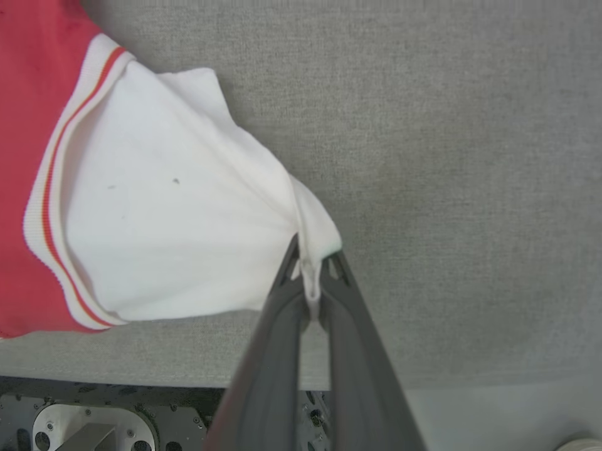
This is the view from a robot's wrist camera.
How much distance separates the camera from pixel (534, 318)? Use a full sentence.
The image puts pixel (534, 318) at a depth of 163 millimeters.
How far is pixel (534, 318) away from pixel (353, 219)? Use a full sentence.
The straight-line distance between pixel (534, 318) and pixel (353, 219) is 116 millimeters.
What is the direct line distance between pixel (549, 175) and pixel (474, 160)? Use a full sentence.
The vector from pixel (549, 175) to pixel (474, 160) has a length of 42 millimeters.
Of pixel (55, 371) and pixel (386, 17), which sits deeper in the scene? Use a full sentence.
Of pixel (55, 371) and pixel (386, 17), the more remote from the camera is pixel (55, 371).
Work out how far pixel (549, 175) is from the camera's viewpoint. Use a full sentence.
Pixel (549, 175) lies at roughly 155 millimeters from the camera.
